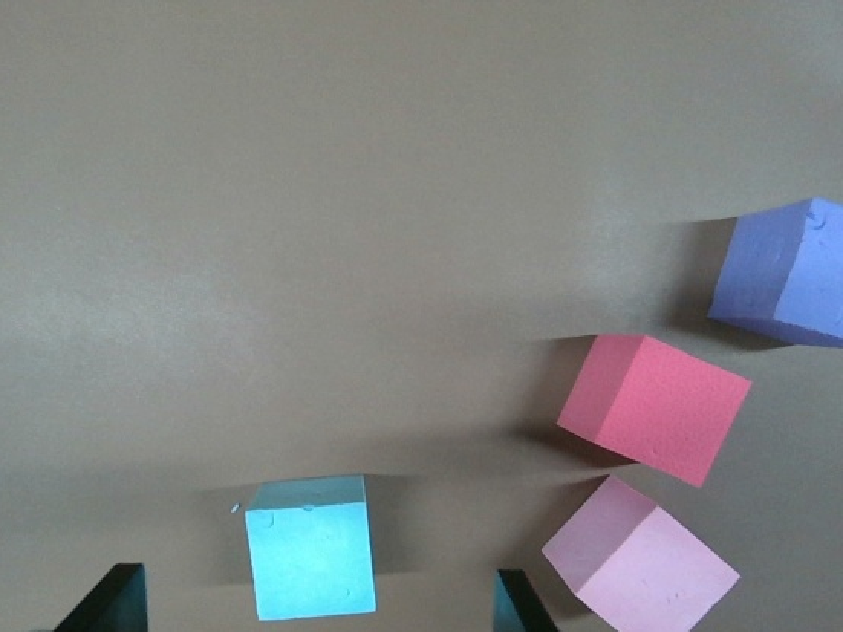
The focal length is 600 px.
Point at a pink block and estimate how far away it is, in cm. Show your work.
Location: (654, 404)
Edges: (630, 457), (677, 349)
Size in pixels = √((677 - 630)² + (457 - 349)²) = 118 px
Actual size ≈ 5.8 cm
Distance = focal length · actual size / size in pixels = 600 · 5.8 / 118 = 29.5 cm
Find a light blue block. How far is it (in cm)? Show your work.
Location: (308, 524)
Edges: (250, 554), (369, 542)
Size in pixels = √((369 - 250)² + (554 - 542)²) = 120 px
Actual size ≈ 6.1 cm
Distance = focal length · actual size / size in pixels = 600 · 6.1 / 120 = 30.5 cm
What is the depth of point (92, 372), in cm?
35.3
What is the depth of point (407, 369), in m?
0.35
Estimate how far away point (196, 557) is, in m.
0.36
